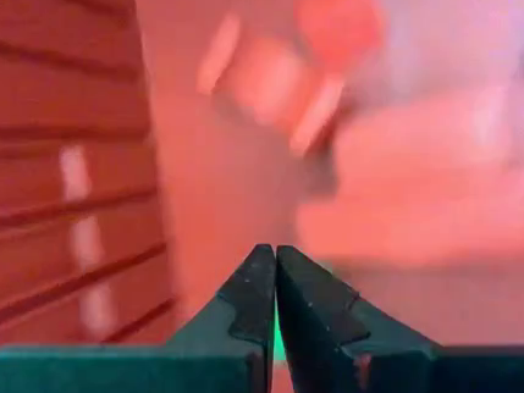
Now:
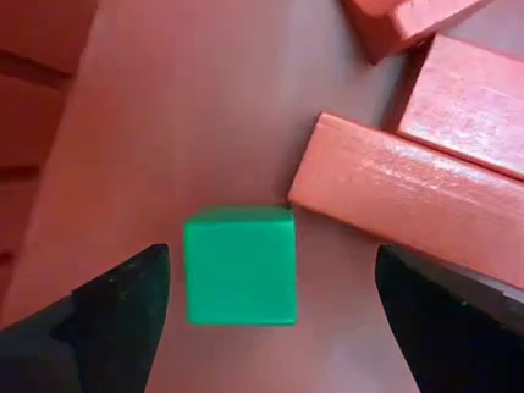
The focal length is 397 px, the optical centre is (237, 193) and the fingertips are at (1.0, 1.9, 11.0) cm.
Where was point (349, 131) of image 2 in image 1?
[317, 206]
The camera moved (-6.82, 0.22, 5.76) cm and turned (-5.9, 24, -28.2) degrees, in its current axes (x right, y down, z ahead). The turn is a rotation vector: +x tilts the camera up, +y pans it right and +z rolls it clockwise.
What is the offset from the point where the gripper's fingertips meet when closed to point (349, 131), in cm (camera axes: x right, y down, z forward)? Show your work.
In image 1: (317, 206)
Lens distortion: small
With the camera's turn undone = (317, 206) rotated by (5.9, -24, 28.2) degrees = (149, 162)
Disparity in x = 149 - 349 = -200 px
Pixels from centre = 149 - 237 = -88 px
Depth = (focal length * move right - pixels from centre * move ahead) / disparity = (397 * (-6.82) - (-88) * 5.76) / (-200) = (-2707.54 - (-506.88)) / (-200) = -2200.66 / (-200) = 11.0 cm
Right of the camera = (x - centre x) * depth / focal length = (349 - 237) * 11.0 / 397 = 3.1 cm
Down from the camera = (y - centre y) * depth / focal length = (131 - 193) * 11.0 / 397 = -1.7 cm
From the fingertips = (right, down, depth) - fingertips = (3.1, -1.7, 11.0) - (1.0, 1.9, 11.0) = (2.1, -3.6, 0.0) cm
If I closed now, would that point be between the fingertips? no
